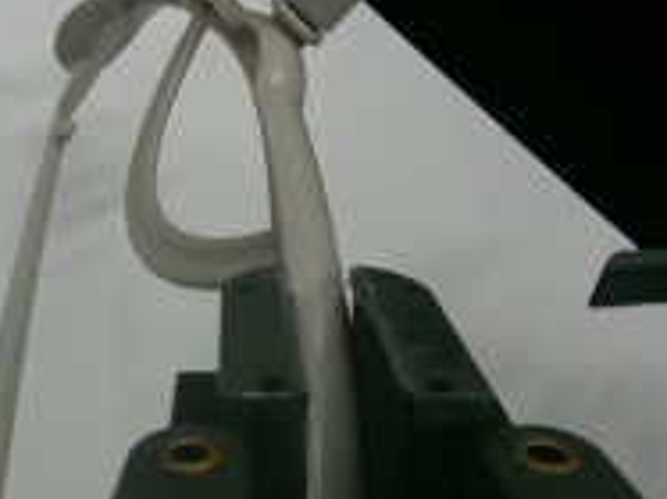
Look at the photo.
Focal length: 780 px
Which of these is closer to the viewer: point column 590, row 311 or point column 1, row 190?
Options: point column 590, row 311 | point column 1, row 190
point column 1, row 190
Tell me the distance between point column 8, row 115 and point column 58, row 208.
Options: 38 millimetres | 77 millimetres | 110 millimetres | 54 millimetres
54 millimetres
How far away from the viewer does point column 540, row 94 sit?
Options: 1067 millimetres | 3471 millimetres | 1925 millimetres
1067 millimetres
